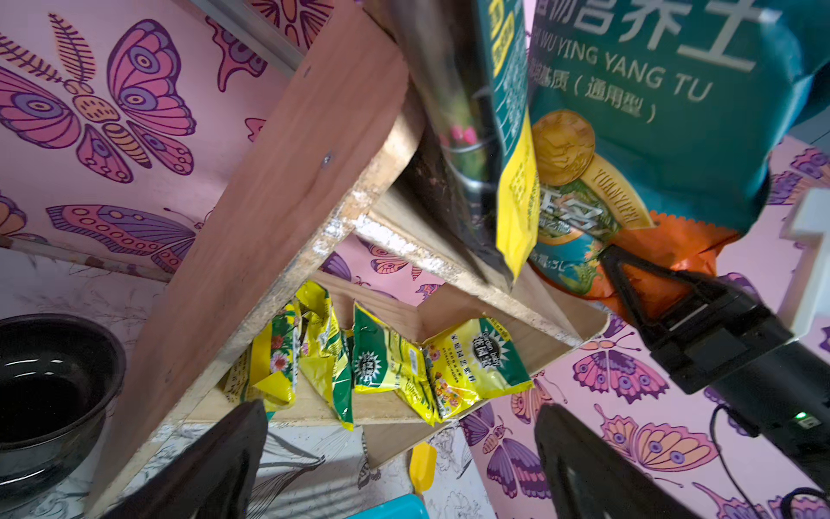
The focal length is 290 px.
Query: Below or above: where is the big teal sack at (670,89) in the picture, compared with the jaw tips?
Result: In the picture, the big teal sack at (670,89) is above the jaw tips.
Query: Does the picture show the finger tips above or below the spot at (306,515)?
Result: The finger tips appear above the spot at (306,515) in the picture.
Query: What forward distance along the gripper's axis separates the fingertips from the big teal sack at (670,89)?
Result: About 11.5 centimeters, forward only.
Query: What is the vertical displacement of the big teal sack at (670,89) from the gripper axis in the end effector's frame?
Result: Shift 9.2 centimeters up to line up.
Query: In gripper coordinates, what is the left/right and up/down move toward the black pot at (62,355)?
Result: Move 28.2 centimeters to the left and 9.1 centimeters down.
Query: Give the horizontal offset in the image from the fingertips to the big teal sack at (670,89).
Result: Approximately 14.5 centimeters to the right.
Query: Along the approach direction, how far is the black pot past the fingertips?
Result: That'd be 11.7 centimeters.
